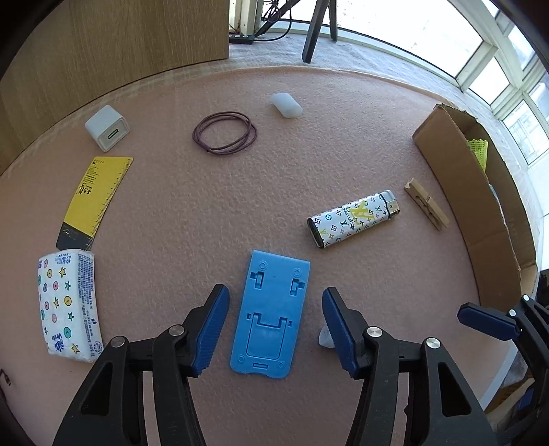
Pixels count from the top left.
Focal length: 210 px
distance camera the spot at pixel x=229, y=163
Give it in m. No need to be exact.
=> Approximately 0.15 meters.
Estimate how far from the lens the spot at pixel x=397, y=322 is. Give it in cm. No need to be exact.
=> It's about 13 centimeters away.
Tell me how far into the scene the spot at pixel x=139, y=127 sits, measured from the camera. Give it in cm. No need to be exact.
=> Somewhere near 16 centimeters.
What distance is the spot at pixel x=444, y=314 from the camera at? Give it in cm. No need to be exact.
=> It's about 14 centimeters away.
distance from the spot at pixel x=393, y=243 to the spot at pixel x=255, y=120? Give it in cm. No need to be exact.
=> Somewhere around 16 centimeters.
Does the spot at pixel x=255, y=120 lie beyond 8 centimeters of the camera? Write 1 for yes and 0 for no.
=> 1
